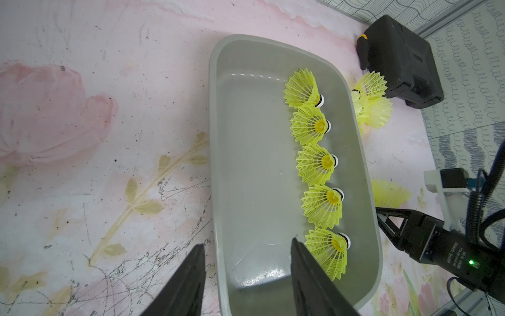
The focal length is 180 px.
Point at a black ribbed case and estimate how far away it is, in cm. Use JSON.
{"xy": [402, 60], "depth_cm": 42.8}
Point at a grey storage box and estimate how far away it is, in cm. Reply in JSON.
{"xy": [211, 137], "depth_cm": 19.1}
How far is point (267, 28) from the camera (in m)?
0.35
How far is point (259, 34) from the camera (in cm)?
33.7
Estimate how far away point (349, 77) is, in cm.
43.3
